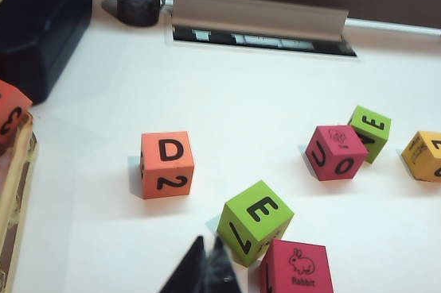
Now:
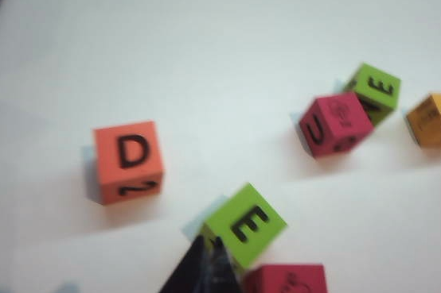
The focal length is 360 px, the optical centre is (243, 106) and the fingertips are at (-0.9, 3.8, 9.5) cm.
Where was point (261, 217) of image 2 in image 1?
[272, 205]
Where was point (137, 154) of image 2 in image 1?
[173, 152]
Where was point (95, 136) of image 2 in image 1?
[142, 138]
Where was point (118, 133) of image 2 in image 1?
[160, 137]
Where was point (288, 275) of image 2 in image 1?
[295, 249]
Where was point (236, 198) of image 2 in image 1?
[252, 190]
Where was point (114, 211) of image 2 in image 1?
[152, 205]
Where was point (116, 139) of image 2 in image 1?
[158, 141]
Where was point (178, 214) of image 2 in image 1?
[203, 211]
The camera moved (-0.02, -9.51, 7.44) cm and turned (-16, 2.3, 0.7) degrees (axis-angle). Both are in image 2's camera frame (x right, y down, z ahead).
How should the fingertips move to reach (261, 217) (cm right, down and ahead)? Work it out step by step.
Same point in image 1: (272, 205)
Lens distortion: small
Corrected for the turn = (272, 205) rotated by (16, -2.3, -0.7) degrees = (257, 102)
Parallax in y = 102 − 217 = -115 px
Pixels from centre = 102 − 106 = -4 px
Depth = (focal length × move down − pixels from centre × move ahead) / parallax = (360 × (-9.51) − (-4) × 7.44) / (-115) = (-3423.6 − (-29.76)) / (-115) = -3393.84 / (-115) = 29.5 cm
Right of the camera = (x − centre x) × depth / focal length = (261 − 243) × 29.5 / 360 = 1.5 cm
Down from the camera = (y − centre y) × depth / focal length = (217 − 106) × 29.5 / 360 = 9.1 cm
Offset = (right, down, depth) − fingertips = (1.5, 9.1, 29.5) − (-0.9, 3.8, 9.5) = (2.4, 5.3, 20.0) cm
Would closing now pinch that exact spot? no
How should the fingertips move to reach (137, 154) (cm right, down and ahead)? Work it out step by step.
Same point in image 1: (173, 152)
Lens distortion: small
Corrected for the turn = (173, 152) rotated by (16, -2.3, -0.7) degrees = (157, 52)
Parallax in y = 52 − 154 = -102 px
Pixels from centre = 52 − 106 = -54 px
Depth = (focal length × move down − pixels from centre × move ahead) / parallax = (360 × (-9.51) − (-54) × 7.44) / (-102) = (-3423.6 − (-401.76)) / (-102) = -3021.84 / (-102) = 29.6 cm
Right of the camera = (x − centre x) × depth / focal length = (137 − 243) × 29.6 / 360 = -8.7 cm
Down from the camera = (y − centre y) × depth / focal length = (154 − 106) × 29.6 / 360 = 3.9 cm
Offset = (right, down, depth) − fingertips = (-8.7, 3.9, 29.6) − (-0.9, 3.8, 9.5) = (-7.8, 0.1, 20.1) cm
Would closing now pinch that exact spot? no
